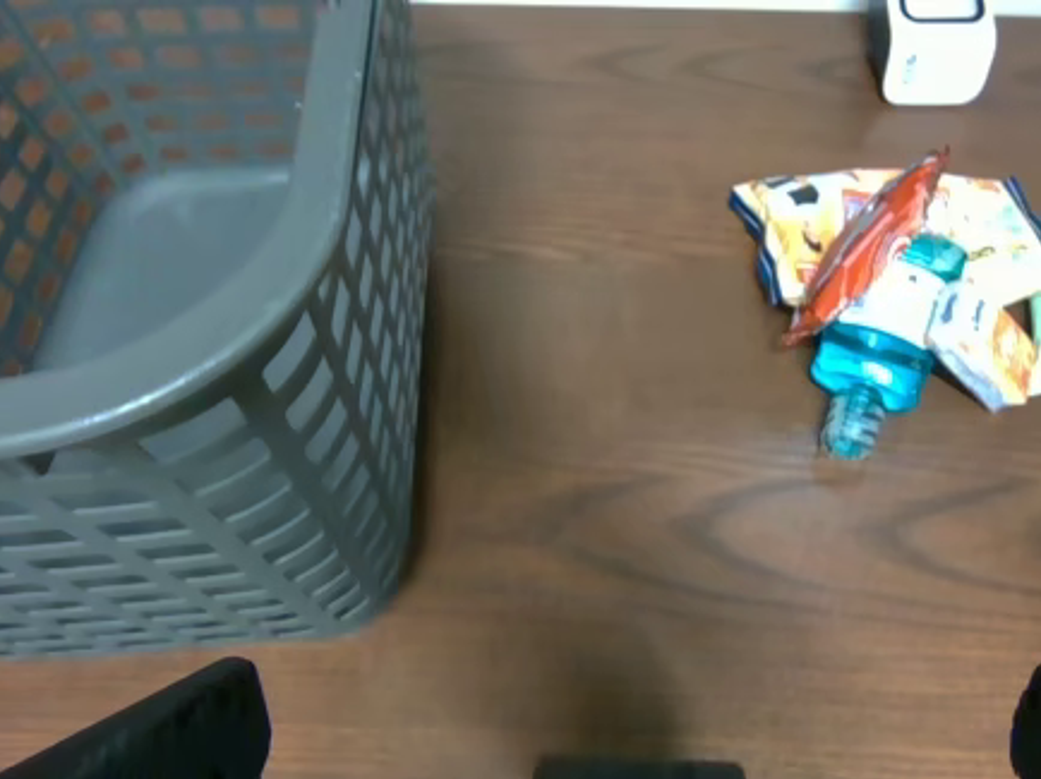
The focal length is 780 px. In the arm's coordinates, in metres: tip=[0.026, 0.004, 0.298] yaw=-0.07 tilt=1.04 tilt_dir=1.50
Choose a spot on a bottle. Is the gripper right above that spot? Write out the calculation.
Bottle: pixel (874, 367)
Spot straight below the gripper: below the image
Offset right in the image ≈ 0.150 m
Offset up in the image ≈ 0.272 m
Image right, in the arm's axes = (cos(yaw), sin(yaw)) = (cos(-0.07), sin(-0.07)) = (0.998, -0.070)
Image up, in the arm's axes = (-sin(yaw), cos(yaw)) = (0.070, 0.998)
Move = offset right × image right + offset up × image up = 0.150 × (0.998, -0.070) + 0.272 × (0.070, 0.998) = (0.169, 0.261) m
Target = tip + move = (0.026, 0.004) + (0.169, 0.261) = (0.195, 0.265) m
Length of the move = √(0.169² + 0.261²) = 0.311 m
Lined up (within 0.02 m)? 0.311 ≥ 0.02, so no
